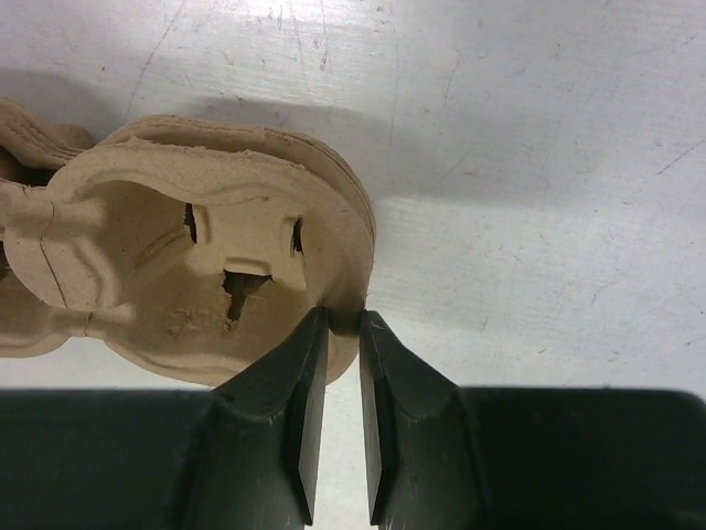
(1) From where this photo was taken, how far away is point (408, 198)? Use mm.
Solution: 193 millimetres
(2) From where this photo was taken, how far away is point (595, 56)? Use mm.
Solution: 156 millimetres
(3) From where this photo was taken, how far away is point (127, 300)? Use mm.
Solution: 158 millimetres
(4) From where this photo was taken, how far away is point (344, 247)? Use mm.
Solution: 134 millimetres
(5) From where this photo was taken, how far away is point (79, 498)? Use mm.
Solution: 29 millimetres
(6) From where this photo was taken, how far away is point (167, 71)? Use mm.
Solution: 175 millimetres
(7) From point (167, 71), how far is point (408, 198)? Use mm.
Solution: 113 millimetres
